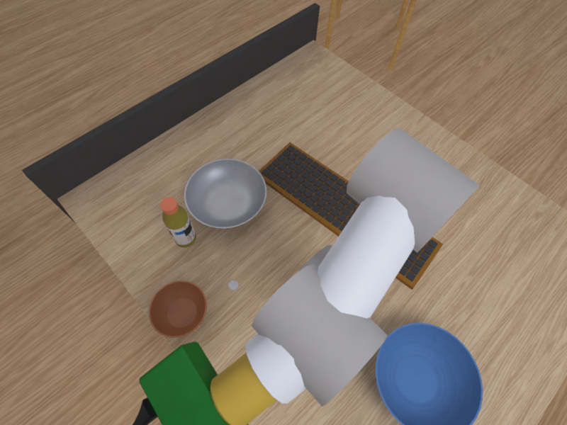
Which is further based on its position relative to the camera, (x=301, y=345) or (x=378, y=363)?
(x=378, y=363)

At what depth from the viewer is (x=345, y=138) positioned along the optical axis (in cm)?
94.6

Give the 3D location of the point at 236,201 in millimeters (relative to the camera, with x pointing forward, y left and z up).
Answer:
(841, 109, 25)

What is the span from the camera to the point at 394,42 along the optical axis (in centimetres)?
220.0

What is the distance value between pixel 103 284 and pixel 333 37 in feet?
6.078

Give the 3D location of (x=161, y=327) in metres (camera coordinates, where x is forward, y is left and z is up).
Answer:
(0.685, 0.230, -0.217)

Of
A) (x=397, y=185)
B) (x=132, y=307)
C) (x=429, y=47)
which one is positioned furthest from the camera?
(x=429, y=47)

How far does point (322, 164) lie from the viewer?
34.88 inches

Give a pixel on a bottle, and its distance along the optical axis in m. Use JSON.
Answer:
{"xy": [178, 222], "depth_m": 0.694}

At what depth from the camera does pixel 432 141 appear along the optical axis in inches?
37.37

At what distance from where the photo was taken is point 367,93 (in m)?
1.028

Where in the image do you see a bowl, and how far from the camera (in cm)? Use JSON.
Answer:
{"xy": [225, 193], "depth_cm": 85.0}

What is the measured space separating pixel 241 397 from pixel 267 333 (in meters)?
0.067

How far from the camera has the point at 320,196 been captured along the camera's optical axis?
2.750ft

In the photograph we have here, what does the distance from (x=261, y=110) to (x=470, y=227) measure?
599 millimetres

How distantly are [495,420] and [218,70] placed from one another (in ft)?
3.133

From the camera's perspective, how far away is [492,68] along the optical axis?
2113 millimetres

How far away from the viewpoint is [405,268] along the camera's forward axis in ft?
2.489

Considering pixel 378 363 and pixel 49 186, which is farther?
pixel 49 186
